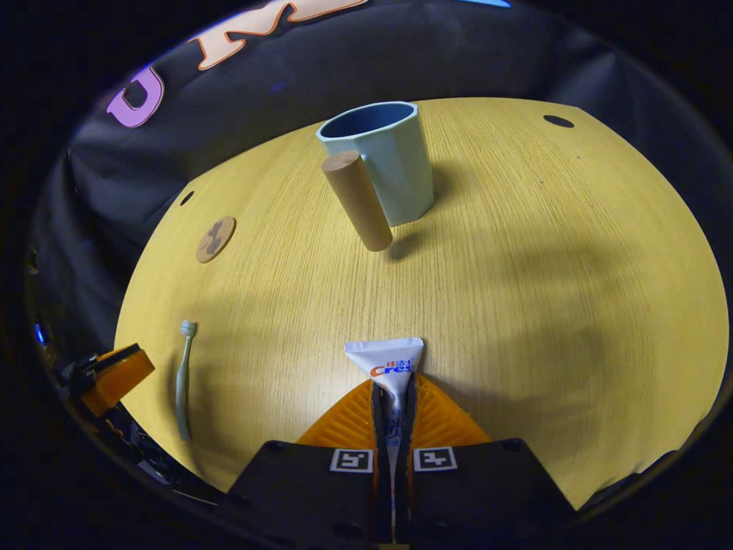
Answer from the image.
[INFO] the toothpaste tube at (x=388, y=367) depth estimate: 12.9 cm.
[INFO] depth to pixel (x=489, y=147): 23.1 cm.
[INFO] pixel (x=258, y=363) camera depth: 18.4 cm.
